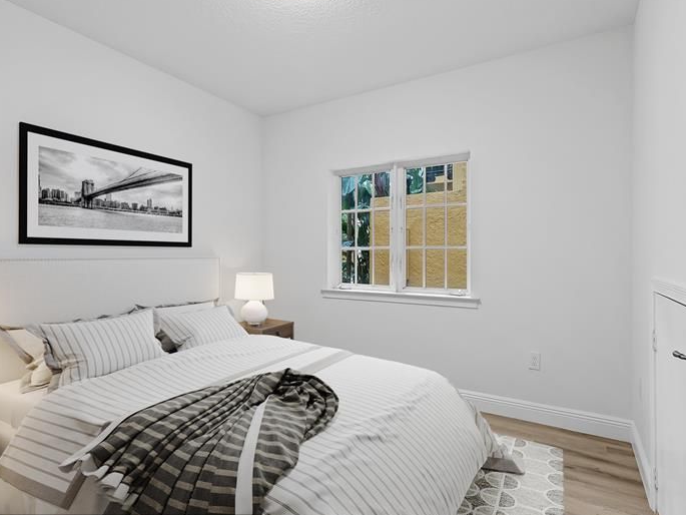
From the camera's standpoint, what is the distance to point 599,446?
8.86 feet

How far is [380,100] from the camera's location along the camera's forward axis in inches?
145

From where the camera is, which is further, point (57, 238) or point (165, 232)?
point (165, 232)

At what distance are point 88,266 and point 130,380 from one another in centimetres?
106

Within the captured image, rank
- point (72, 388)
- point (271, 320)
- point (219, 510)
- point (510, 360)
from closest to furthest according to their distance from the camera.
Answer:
1. point (219, 510)
2. point (72, 388)
3. point (510, 360)
4. point (271, 320)

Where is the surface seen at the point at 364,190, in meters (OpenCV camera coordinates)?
(0.19, -0.63, 3.94)

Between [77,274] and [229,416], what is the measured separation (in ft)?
5.63

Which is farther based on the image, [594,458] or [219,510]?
[594,458]

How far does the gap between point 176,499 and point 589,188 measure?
2.94 metres

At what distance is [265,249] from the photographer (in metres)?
4.36

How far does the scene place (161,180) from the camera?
327cm

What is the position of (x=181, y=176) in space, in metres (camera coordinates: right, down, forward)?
(-1.34, -0.67, 3.43)

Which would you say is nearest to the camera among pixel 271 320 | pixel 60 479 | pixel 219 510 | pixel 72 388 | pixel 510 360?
pixel 219 510

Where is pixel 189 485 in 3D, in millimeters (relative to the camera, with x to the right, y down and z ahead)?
(-466, 690, 1266)

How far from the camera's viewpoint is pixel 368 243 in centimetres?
393

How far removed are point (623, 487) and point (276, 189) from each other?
3.51 meters

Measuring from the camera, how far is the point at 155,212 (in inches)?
128

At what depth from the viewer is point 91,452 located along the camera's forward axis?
140cm

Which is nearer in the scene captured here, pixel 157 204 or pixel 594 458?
pixel 594 458

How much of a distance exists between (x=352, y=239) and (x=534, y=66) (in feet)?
6.60

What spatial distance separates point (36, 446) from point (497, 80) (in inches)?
138

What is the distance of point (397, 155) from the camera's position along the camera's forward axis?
360 cm

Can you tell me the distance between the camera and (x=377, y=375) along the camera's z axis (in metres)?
2.19
